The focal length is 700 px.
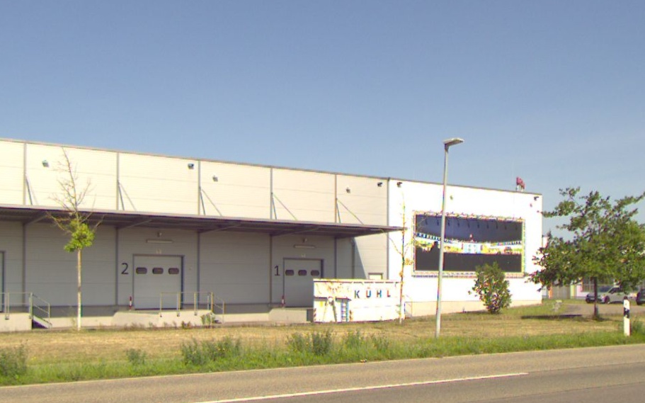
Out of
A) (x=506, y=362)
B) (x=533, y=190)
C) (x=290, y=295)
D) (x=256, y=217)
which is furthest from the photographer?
(x=533, y=190)

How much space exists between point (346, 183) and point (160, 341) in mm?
32337

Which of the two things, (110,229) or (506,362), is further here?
(110,229)

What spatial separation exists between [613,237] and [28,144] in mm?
29354

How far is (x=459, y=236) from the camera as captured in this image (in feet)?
174

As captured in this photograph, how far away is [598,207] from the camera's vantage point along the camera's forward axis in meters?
34.6

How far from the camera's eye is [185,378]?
10.0 m

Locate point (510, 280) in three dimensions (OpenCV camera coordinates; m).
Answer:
(14.65, 6.04, 56.18)

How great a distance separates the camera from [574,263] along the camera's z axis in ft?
104

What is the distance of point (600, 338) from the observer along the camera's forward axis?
59.4 ft

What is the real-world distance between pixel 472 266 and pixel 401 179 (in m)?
7.63

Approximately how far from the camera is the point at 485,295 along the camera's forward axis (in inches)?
1880

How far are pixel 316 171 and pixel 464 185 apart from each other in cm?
1351

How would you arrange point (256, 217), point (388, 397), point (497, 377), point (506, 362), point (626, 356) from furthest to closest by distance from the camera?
point (256, 217), point (626, 356), point (506, 362), point (497, 377), point (388, 397)

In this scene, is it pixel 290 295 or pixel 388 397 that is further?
pixel 290 295

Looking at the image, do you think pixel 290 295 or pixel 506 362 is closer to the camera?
pixel 506 362

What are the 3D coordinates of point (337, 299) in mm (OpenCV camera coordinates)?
(779, 5277, 38951)

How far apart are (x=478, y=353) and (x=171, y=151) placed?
95.5ft

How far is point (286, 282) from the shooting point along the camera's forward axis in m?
44.4

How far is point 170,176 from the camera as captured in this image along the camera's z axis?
131 feet

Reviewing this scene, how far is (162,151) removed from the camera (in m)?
39.9

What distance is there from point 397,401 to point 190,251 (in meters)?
33.5

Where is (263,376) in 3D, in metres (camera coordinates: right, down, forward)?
(-0.87, 2.47, 10.04)
